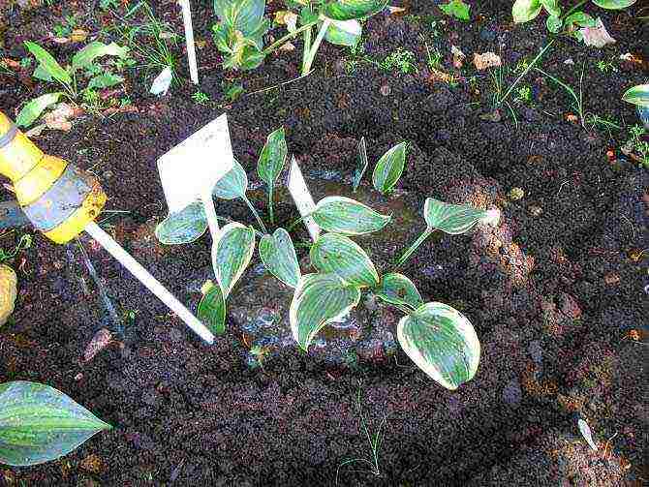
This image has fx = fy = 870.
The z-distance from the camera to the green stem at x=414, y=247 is 37.3 inches.
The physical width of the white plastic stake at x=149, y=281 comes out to 0.4 inches.
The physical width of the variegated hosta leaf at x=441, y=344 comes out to 2.6 inches.
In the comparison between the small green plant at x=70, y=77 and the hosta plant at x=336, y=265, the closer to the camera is the hosta plant.
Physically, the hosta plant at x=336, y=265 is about 13.2 inches in length.
